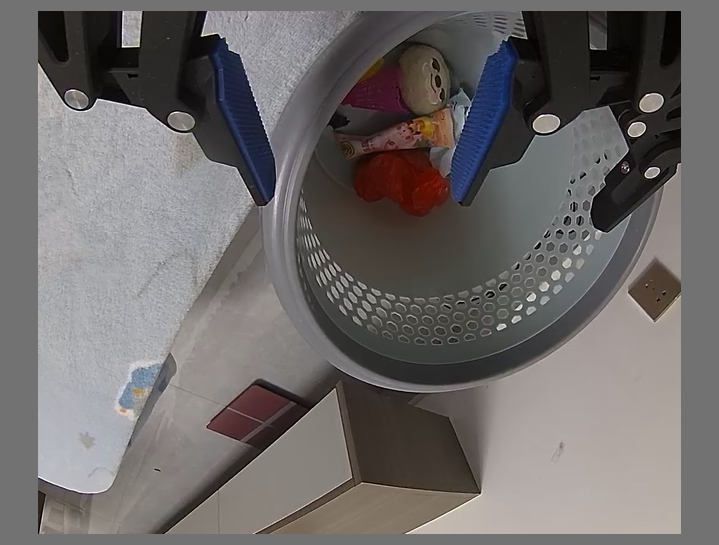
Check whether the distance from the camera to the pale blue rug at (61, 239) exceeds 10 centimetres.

yes

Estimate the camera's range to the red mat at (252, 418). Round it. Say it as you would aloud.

ninety-three centimetres

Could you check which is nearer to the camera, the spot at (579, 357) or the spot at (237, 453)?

the spot at (579, 357)

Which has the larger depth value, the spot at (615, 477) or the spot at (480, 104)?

the spot at (615, 477)

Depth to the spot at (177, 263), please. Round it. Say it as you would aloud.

eighteen centimetres

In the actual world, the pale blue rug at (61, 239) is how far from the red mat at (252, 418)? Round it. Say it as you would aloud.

eighty-nine centimetres

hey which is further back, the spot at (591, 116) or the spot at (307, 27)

the spot at (591, 116)

